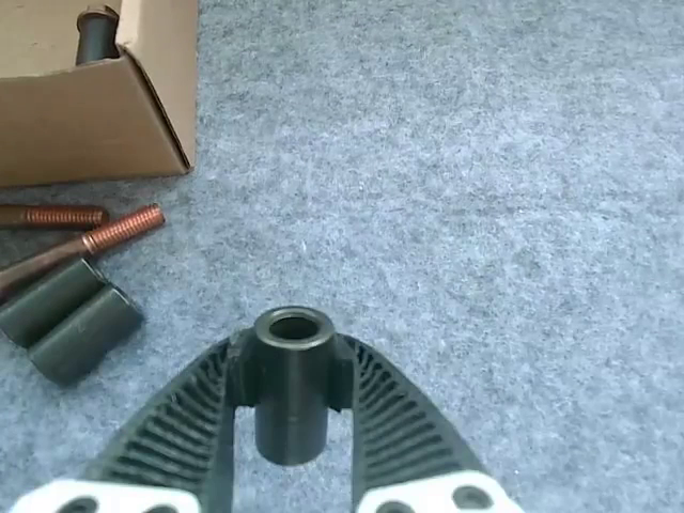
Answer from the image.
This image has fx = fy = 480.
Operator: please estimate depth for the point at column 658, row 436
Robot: 163 mm
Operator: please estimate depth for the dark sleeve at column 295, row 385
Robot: 110 mm
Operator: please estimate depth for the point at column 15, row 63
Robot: 224 mm
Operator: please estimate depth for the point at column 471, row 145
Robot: 209 mm
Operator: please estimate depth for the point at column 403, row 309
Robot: 184 mm
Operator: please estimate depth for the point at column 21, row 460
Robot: 163 mm
